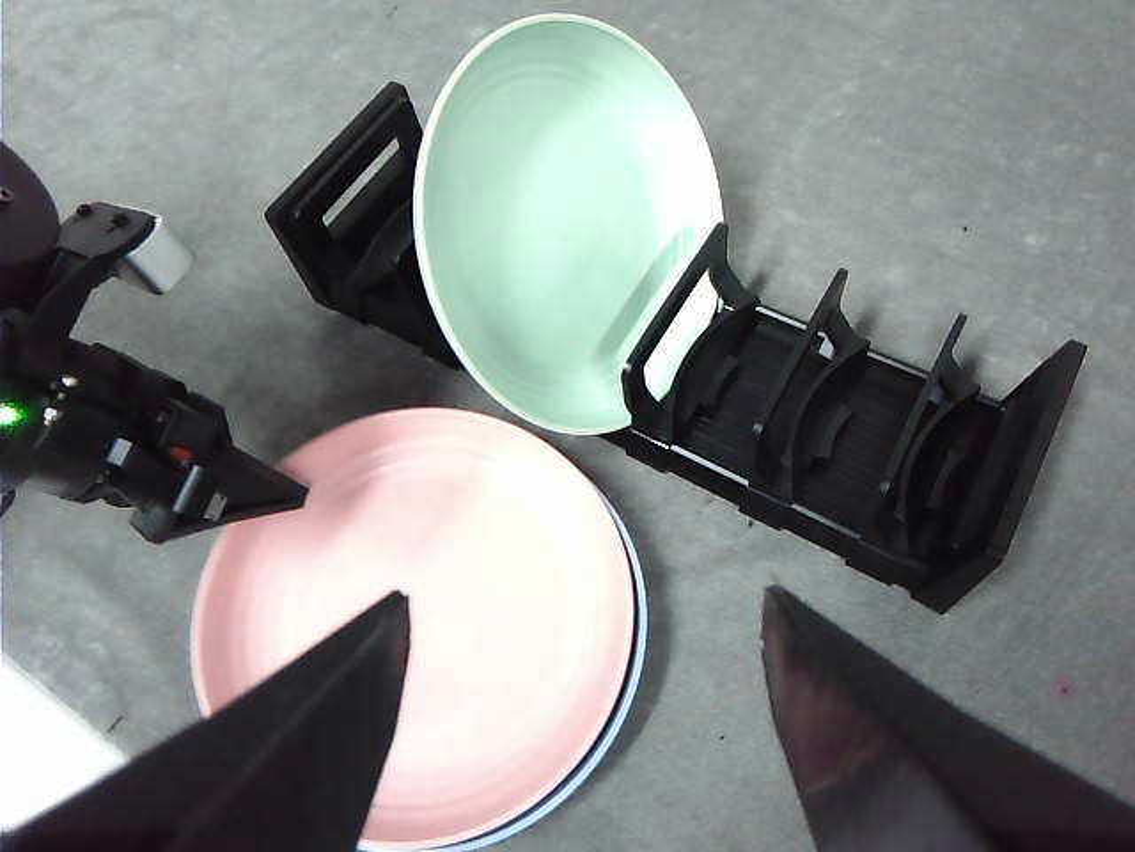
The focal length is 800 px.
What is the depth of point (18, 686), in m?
0.407
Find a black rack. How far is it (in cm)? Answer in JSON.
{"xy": [869, 453], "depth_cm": 42.3}
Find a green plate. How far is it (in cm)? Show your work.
Position in the image: (570, 196)
Endpoints: (479, 379), (633, 41)
Apparent size = sqrt((633 - 479)^2 + (379 - 41)^2) = 371 px
Real size: about 18.6 cm
Distance from the camera = focal length * real size / apparent size = 800 * 18.6 / 371 = 40.1 cm
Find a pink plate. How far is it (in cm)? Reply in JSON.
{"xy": [447, 506], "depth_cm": 42.6}
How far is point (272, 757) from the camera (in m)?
0.080
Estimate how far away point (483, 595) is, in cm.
40.6
